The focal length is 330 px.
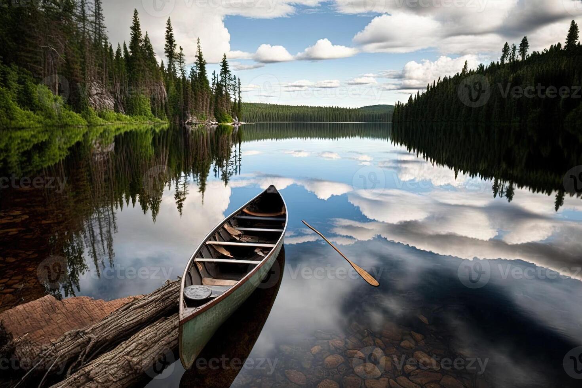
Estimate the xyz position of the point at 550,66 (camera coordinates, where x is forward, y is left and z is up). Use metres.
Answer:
(74.75, -58.95, 28.91)

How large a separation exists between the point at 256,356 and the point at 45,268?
6258mm

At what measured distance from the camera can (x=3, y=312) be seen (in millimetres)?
6191

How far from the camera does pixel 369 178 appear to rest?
2308cm

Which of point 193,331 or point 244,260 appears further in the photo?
point 244,260

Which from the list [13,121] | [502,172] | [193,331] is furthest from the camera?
[13,121]

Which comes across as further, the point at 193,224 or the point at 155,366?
the point at 193,224

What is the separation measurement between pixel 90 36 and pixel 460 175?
8084 centimetres

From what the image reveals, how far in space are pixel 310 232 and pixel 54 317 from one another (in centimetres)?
825

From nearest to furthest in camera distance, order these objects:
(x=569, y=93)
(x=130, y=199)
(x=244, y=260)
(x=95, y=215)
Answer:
(x=244, y=260), (x=95, y=215), (x=130, y=199), (x=569, y=93)

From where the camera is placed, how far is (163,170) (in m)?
23.1

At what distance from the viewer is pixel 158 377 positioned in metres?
5.25

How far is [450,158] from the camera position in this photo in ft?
104

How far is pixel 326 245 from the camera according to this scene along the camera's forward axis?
36.6ft

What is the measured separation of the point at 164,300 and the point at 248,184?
1577cm

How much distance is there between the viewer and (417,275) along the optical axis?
8820 mm

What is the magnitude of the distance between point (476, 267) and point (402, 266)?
210 cm

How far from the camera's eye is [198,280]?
22.1ft

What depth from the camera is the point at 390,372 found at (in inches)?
210

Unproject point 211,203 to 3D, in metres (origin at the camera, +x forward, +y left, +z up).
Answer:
(16.19, 3.92, -0.46)

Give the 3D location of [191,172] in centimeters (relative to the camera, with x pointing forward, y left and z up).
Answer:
(2380, 720, 156)

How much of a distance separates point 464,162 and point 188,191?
925 inches

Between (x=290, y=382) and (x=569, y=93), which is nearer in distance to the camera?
(x=290, y=382)
